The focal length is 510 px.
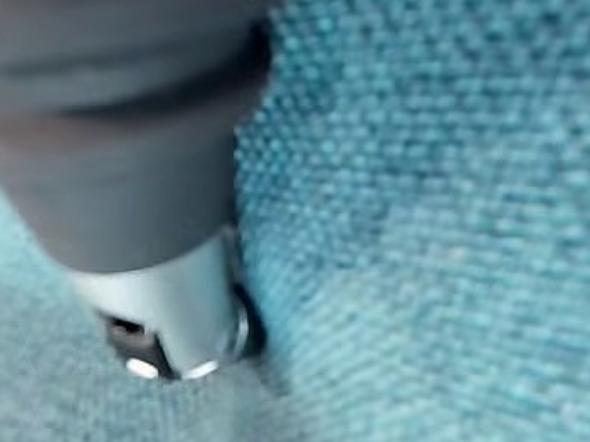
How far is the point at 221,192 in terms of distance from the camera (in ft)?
0.268

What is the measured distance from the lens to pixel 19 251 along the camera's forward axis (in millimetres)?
143

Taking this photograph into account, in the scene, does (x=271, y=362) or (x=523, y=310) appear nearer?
(x=523, y=310)

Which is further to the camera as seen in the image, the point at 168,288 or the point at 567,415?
the point at 168,288

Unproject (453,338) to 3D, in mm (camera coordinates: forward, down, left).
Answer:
(72, 17, -23)

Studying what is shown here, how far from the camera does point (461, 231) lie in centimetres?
6.9

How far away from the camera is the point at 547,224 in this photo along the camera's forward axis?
0.062 m

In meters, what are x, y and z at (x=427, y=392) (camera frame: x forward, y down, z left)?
(0.075, 0.026, -0.020)

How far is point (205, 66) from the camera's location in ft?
0.218

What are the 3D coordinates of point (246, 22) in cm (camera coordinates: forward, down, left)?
(6.5, -2.5, 0.6)

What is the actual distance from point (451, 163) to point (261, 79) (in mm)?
29

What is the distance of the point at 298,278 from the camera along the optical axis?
3.36 inches

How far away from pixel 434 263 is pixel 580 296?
1.9 centimetres

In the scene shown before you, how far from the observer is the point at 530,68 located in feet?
0.203

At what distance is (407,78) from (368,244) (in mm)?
25

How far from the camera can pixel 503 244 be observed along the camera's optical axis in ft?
0.217

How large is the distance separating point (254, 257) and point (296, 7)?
0.042 metres

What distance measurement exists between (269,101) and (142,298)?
3.9 cm

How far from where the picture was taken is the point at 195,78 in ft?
0.218

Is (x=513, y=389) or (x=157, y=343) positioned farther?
(x=157, y=343)
